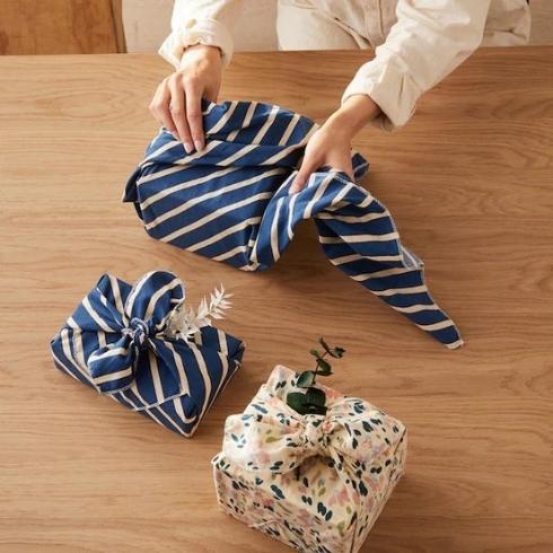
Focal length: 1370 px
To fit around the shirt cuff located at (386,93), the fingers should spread 0.1 meters.
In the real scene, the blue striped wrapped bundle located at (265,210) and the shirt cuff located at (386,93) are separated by 0.3 meters, point to point.
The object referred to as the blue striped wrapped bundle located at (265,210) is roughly 0.5 meters long.
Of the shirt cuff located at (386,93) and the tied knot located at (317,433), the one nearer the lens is the tied knot.
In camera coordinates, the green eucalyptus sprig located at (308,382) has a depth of 1.7 meters.
